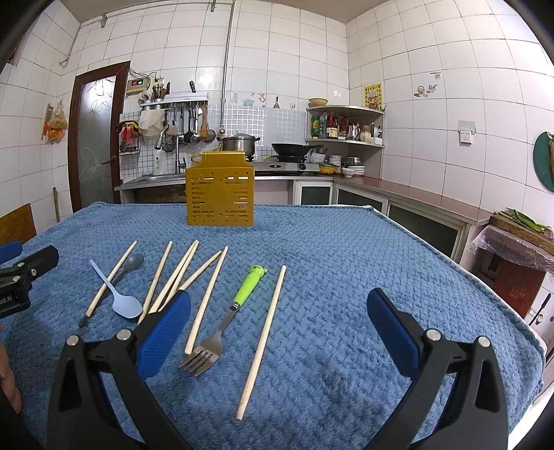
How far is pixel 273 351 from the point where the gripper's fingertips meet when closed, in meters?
0.085

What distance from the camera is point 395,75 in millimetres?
1321

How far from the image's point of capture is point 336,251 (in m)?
0.370

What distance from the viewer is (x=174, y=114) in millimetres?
1454

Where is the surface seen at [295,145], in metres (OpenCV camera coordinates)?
(0.136, -0.617, 1.520)

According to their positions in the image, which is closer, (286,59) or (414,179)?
(414,179)

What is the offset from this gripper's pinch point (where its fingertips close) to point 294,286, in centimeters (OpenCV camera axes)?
(2.1, 4.0, 13.8)

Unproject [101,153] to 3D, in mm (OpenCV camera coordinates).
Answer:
(-1599, -672, 1348)

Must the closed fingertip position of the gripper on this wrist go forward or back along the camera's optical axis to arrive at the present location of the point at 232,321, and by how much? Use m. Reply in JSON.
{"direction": "forward", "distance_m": 0.074}

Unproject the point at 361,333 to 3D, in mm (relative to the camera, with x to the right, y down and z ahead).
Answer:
(86, 109, 186)

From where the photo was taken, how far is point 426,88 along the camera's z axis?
1086 mm

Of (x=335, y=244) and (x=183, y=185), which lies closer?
(x=335, y=244)

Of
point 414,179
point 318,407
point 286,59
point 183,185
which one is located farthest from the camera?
point 286,59

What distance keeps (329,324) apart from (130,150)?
1798mm

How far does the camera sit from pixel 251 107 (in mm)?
1699

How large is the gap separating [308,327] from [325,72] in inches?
95.18

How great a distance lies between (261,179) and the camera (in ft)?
4.392

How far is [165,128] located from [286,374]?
5.388ft

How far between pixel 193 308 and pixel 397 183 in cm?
181.9

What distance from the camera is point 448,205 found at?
853 mm

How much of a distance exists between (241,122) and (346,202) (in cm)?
114.1

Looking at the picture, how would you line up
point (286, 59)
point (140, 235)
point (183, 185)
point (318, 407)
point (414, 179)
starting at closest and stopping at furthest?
point (318, 407), point (140, 235), point (183, 185), point (414, 179), point (286, 59)

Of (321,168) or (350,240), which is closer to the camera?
(350,240)

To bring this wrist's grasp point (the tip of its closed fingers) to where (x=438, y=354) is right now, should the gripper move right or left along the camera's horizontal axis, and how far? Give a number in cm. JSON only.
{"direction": "right", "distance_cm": 5.5}

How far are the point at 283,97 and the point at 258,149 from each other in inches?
22.41

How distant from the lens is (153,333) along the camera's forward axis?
6.5cm

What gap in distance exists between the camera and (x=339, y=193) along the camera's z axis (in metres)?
1.499
